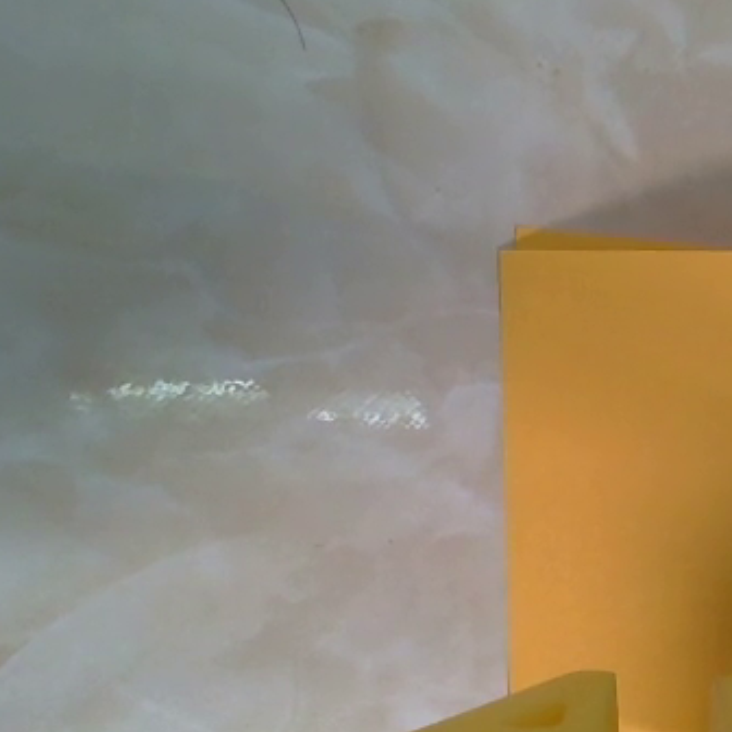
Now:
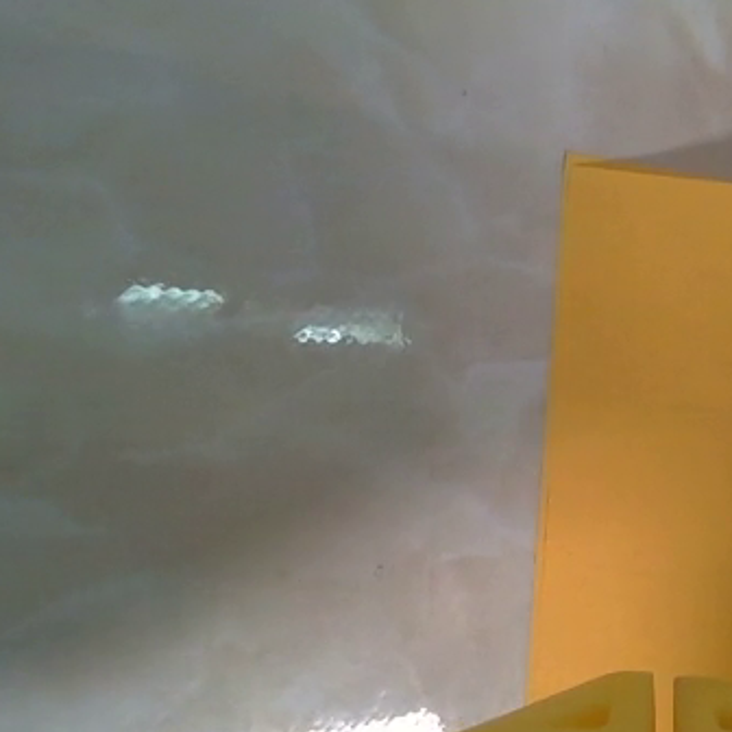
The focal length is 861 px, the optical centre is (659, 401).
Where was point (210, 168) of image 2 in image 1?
[261, 252]
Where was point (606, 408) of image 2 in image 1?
[552, 408]
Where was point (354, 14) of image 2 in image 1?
[356, 140]
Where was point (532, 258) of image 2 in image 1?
[495, 305]
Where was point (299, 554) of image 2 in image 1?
[330, 529]
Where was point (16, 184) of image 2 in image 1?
[136, 269]
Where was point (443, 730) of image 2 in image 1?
[445, 674]
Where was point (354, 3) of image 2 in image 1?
[356, 133]
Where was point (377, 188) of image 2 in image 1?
[378, 259]
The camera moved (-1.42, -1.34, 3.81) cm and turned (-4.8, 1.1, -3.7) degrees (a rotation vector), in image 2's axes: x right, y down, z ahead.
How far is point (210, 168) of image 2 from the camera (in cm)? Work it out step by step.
In image 1: (261, 252)
Lens distortion: small
Corrected for the turn = (261, 252) rotated by (4.8, -1.1, 3.7) degrees = (246, 148)
Shift in x = 246 − 210 = 36 px
Pixels from centre = 246 − 659 = -413 px
Depth = (focal length × move right − pixels from centre × move ahead) ÷ shift = (861 × (-1.42) − (-413) × 3.81) ÷ 36 = (-1222.62 − (-1573.53)) ÷ 36 = 350.91 ÷ 36 = 9.7 cm
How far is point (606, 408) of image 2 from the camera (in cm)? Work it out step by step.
In image 1: (552, 408)
Lens distortion: small
Corrected for the turn = (552, 408) rotated by (4.8, -1.1, 3.7) degrees = (537, 328)
Shift in y = 328 − 408 = -80 px
Pixels from centre = 328 − 401 = -73 px
Depth = (focal length × move down − pixels from centre × move ahead) ÷ shift = (861 × (-1.34) − (-73) × 3.81) ÷ (-80) = (-1153.74 − (-278.13)) ÷ (-80) = -875.61 ÷ (-80) = 10.9 cm
